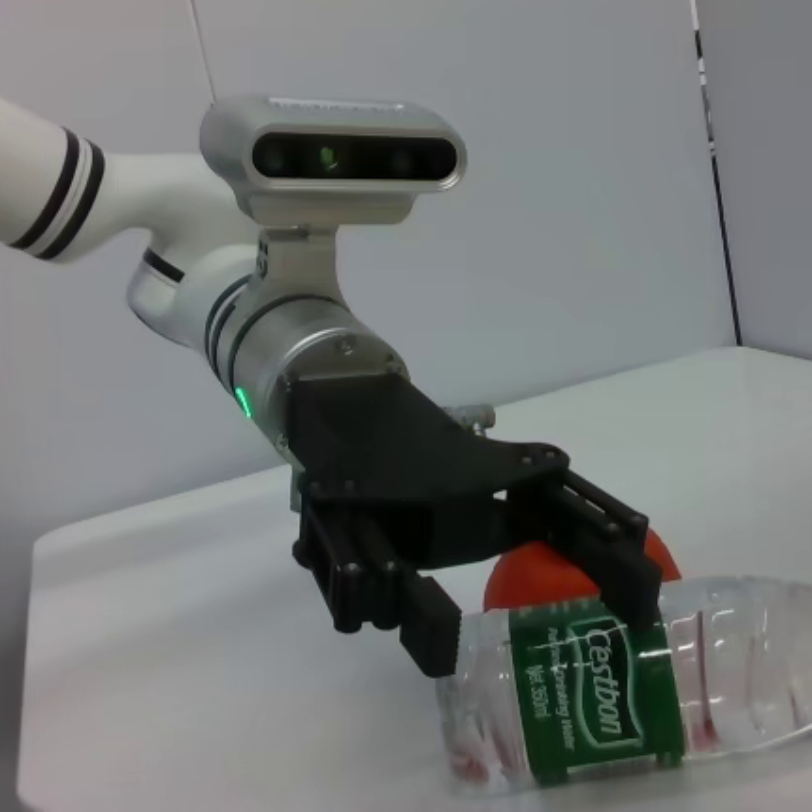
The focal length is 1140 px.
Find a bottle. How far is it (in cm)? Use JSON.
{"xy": [560, 698], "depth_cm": 39.1}
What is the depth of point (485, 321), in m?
0.934
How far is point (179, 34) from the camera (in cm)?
82.3
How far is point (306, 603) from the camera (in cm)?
61.4
